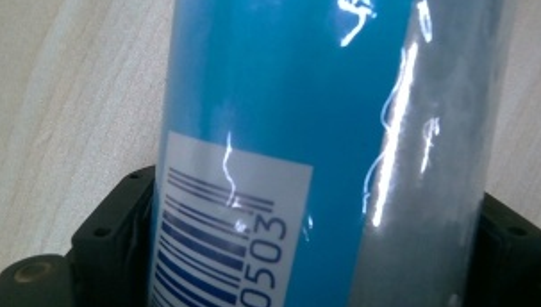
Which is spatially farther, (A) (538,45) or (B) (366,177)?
(A) (538,45)

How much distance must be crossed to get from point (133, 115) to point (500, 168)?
0.347 feet

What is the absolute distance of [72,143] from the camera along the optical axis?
0.10 meters

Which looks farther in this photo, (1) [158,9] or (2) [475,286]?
(1) [158,9]

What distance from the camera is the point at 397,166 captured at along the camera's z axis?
56mm

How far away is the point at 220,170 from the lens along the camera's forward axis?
0.185 feet

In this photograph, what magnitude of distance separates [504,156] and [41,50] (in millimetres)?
131

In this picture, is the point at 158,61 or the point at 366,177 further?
the point at 158,61

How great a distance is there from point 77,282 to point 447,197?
6.4cm

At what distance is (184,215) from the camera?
60 mm

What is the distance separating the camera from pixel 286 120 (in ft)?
0.18

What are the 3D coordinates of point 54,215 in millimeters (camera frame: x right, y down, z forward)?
(-57, 16, 98)

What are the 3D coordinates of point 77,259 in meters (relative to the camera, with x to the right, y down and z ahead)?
(-0.034, 0.019, 0.066)

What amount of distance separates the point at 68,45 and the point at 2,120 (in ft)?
0.08

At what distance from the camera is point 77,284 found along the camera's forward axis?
2.60 inches

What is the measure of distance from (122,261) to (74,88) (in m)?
0.05

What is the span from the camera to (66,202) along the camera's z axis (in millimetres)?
98

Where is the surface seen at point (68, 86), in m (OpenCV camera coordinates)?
(-0.052, -0.017, 0.097)

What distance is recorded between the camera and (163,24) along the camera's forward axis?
9.9 cm

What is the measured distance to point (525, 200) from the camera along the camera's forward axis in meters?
0.12

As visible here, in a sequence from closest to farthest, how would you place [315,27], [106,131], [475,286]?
[315,27], [475,286], [106,131]

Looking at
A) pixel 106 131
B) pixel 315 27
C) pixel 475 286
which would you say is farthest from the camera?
pixel 106 131
